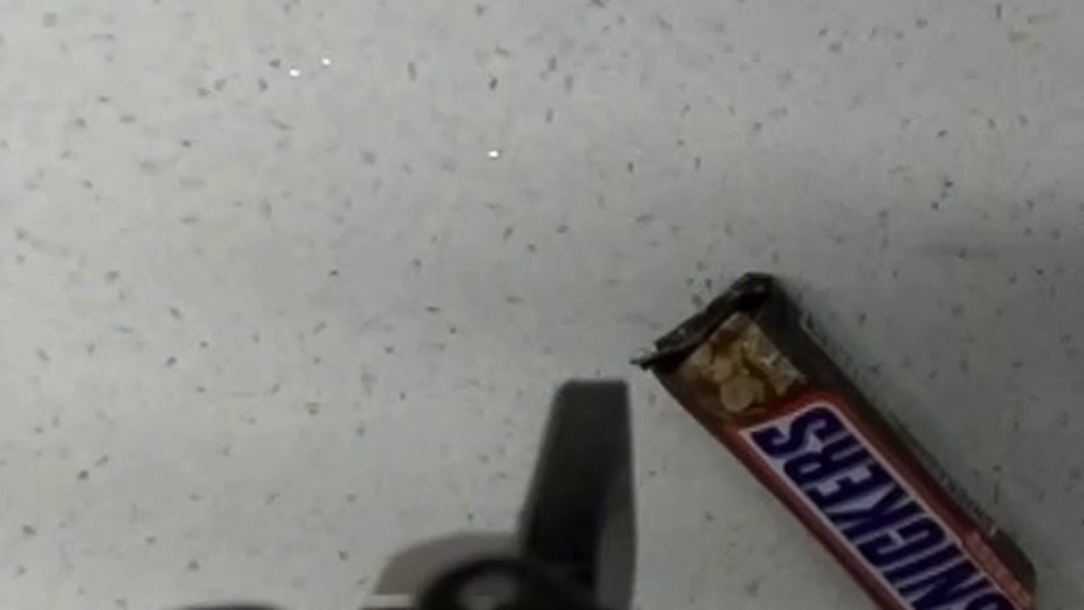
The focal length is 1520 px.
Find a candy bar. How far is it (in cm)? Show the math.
Position in the image: (856, 488)
Endpoints: (804, 524), (902, 431)
Size in the image = √((902 − 804)² + (524 − 431)²) = 135 px
Real size ≈ 3.1 cm
Depth = focal length × real size ÷ size in the image = 1520 × 3.1 ÷ 135 = 34.9 cm
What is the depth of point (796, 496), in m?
0.344
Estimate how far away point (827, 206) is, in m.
0.346
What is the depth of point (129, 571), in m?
0.365
